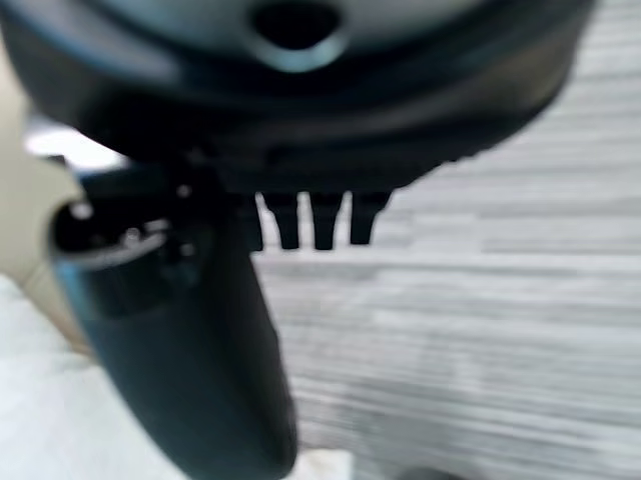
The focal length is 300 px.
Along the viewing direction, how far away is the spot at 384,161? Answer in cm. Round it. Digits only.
6
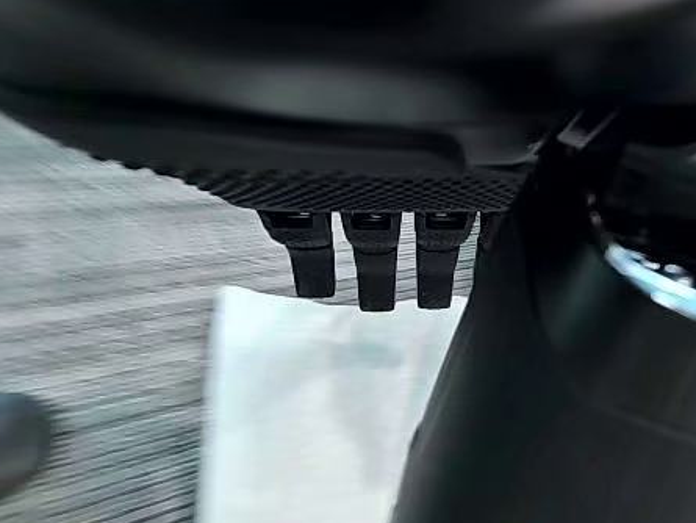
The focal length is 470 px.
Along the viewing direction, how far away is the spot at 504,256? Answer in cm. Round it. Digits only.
7
